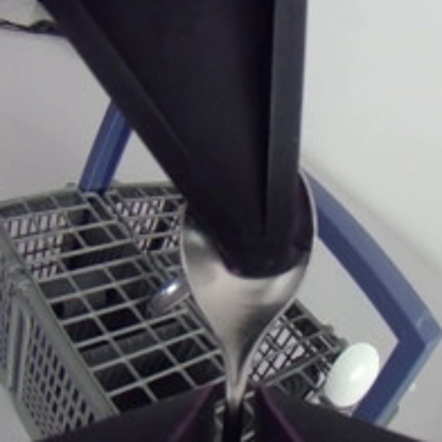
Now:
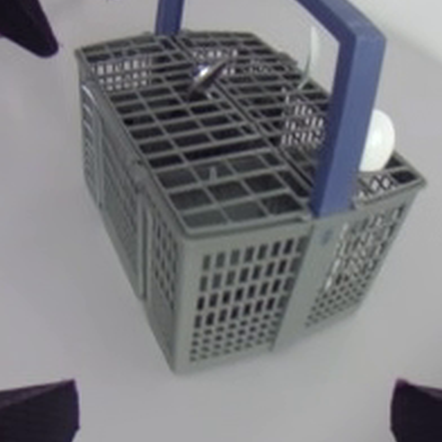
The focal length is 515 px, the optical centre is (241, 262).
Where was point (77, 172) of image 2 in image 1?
out of view
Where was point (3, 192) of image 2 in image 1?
out of view
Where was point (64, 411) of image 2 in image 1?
on the gripper
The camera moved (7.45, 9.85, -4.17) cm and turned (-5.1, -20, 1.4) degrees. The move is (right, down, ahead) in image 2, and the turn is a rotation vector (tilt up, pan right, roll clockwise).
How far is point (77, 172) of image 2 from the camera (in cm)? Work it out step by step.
Match in image 1: out of view, so can't triangulate
Depth ≈ 42.6 cm
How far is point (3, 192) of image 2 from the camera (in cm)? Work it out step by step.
Match in image 1: out of view, so can't triangulate
Depth ≈ 39.5 cm
